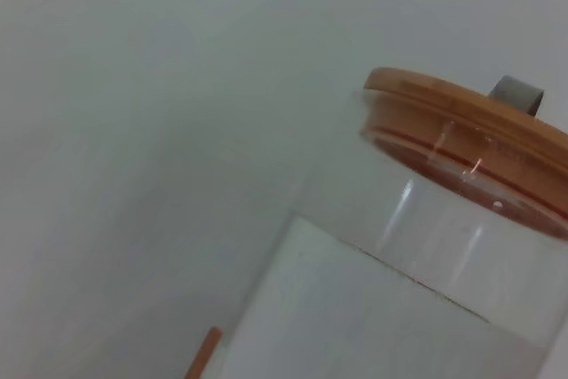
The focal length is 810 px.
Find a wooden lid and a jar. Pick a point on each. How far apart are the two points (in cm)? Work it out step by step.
Wooden lid: at (482, 148), depth ≈ 36.0 cm
Jar: at (448, 228), depth ≈ 36.9 cm
Offset across the image ≈ 3.9 cm
Depth offset = 36.9 − 36.0 = 0.9 cm
Straight-line distance = √(offset across the image² + depth offset²) = √(3.9² + 0.9²) = 4.0 cm
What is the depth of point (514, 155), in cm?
35.7
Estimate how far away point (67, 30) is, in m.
0.499
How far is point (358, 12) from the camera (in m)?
0.538
